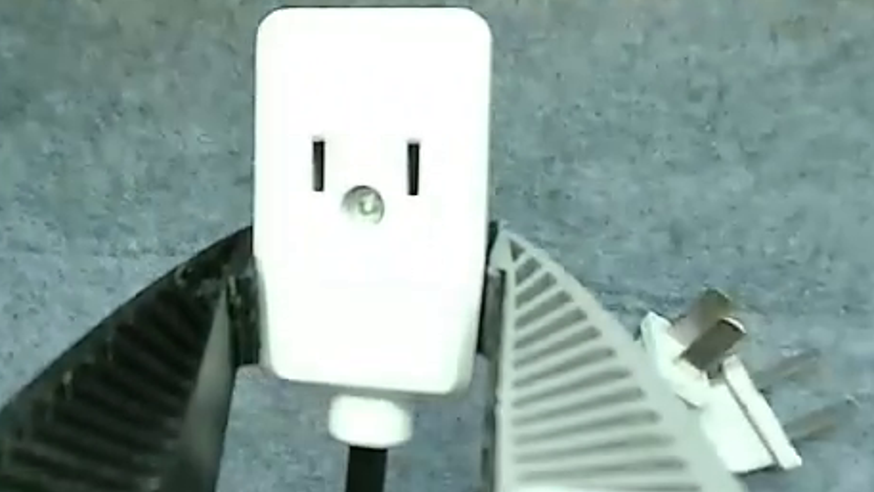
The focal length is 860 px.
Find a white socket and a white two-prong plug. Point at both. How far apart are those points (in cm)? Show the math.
White socket: pixel (371, 134), depth ≈ 11.9 cm
White two-prong plug: pixel (733, 383), depth ≈ 18.6 cm
Offset in the image plane ≈ 9.8 cm
Depth offset = 18.6 - 11.9 = 6.7 cm
Straight-line distance = √(offset in the image plane² + depth offset²) = √(9.8² + 6.7²) = 11.9 cm
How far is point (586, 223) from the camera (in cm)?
20.2
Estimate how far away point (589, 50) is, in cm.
20.0
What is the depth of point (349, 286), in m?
0.118
